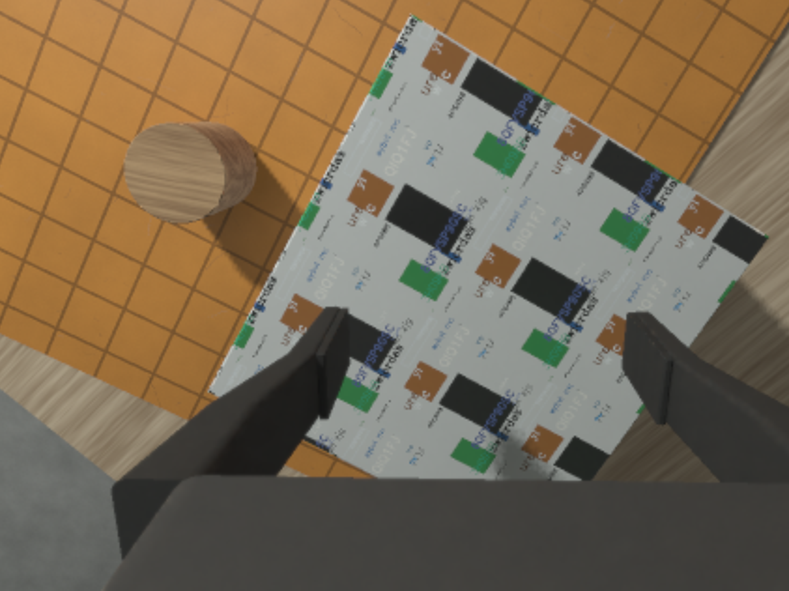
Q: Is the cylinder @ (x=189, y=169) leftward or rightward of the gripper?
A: left
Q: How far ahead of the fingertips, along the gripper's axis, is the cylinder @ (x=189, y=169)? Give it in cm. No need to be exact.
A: 10
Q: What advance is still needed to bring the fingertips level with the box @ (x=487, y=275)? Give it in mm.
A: 43
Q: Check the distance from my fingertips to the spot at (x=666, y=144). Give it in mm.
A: 179
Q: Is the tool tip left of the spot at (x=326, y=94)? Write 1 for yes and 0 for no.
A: 0
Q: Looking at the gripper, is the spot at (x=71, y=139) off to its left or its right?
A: left
